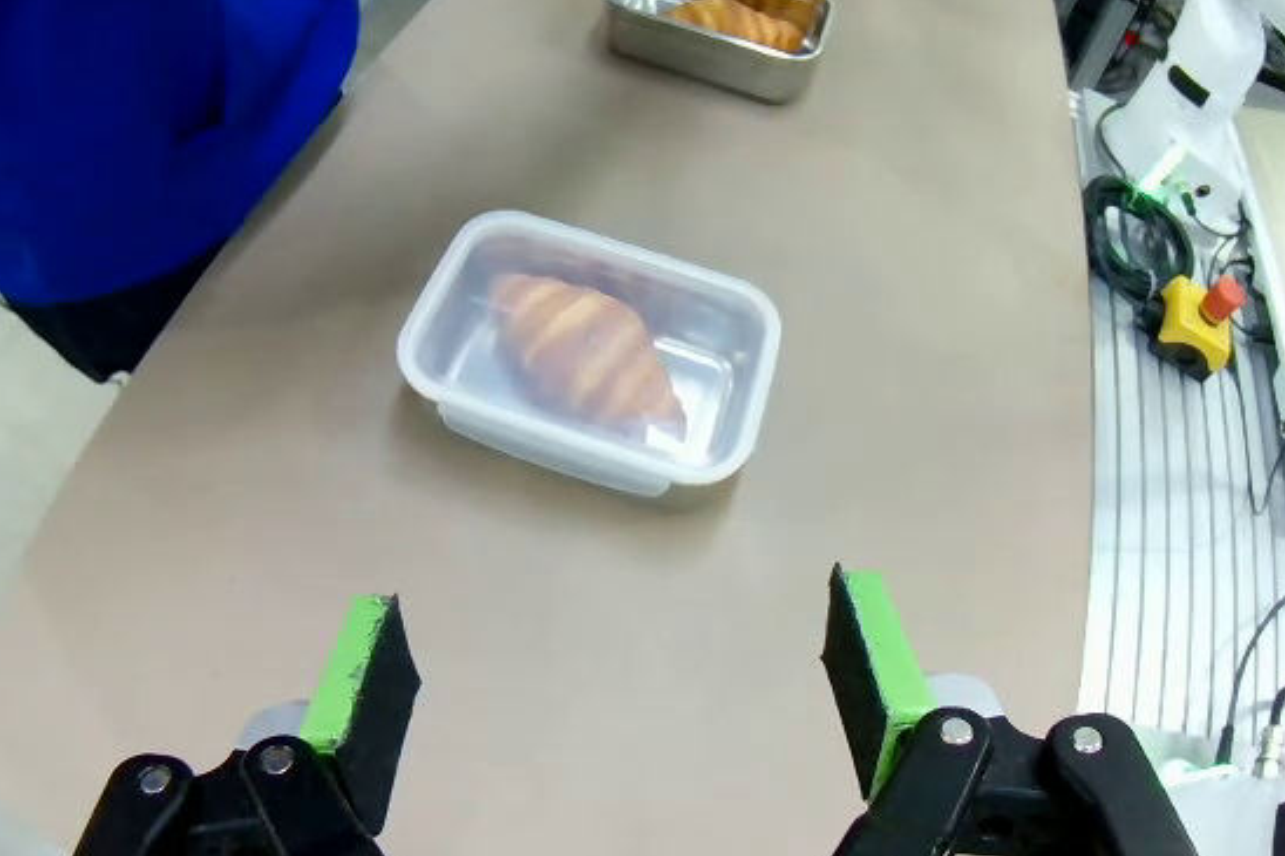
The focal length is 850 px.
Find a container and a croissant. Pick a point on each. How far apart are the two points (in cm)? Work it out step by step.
Container: pixel (706, 324), depth ≈ 50.3 cm
Croissant: pixel (582, 348), depth ≈ 47.2 cm
Gap across the image ≈ 7.5 cm
Depth gap = 50.3 - 47.2 = 3.1 cm
Total distance = √(gap across the image² + depth gap²) = √(7.5² + 3.1²) = 8.1 cm
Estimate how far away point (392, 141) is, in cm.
60.0
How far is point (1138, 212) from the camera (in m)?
0.827
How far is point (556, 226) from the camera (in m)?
0.489
